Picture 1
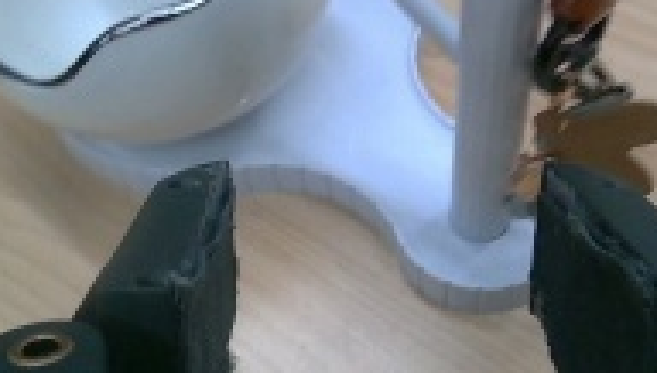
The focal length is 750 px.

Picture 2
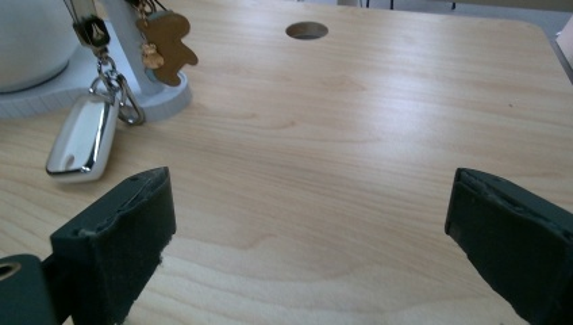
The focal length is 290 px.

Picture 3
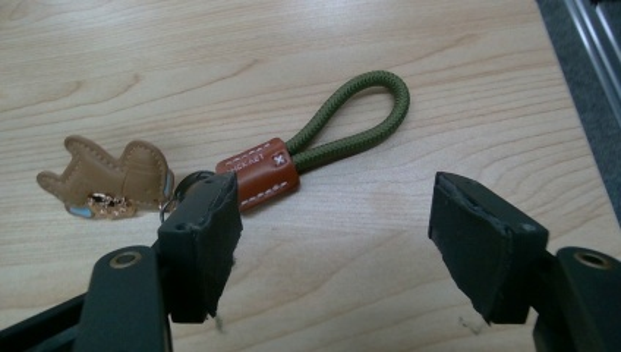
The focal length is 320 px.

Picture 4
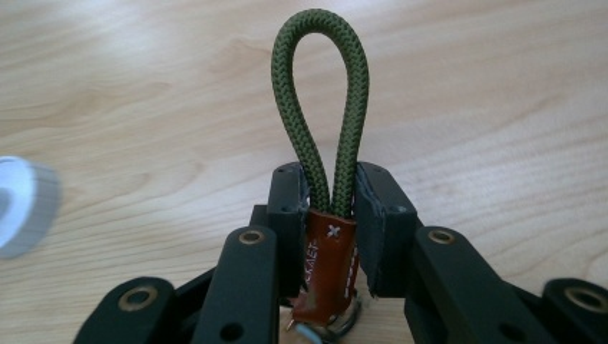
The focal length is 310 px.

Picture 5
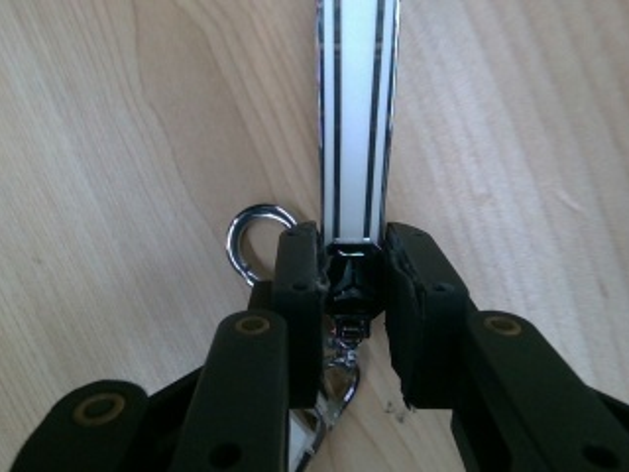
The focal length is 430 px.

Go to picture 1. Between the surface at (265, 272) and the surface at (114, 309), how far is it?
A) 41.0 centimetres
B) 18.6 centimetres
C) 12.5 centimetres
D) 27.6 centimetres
B)
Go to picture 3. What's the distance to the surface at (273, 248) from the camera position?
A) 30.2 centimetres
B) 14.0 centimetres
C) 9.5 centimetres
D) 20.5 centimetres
B)
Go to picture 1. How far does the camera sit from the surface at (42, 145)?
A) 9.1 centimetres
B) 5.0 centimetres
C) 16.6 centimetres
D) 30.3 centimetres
D)
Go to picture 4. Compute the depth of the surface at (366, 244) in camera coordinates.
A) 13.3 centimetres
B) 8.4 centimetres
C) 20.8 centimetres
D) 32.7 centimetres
B)
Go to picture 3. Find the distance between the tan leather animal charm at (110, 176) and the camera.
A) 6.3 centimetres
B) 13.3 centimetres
B)
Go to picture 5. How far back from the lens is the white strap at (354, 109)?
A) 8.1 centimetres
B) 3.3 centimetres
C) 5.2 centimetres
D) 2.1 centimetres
A)
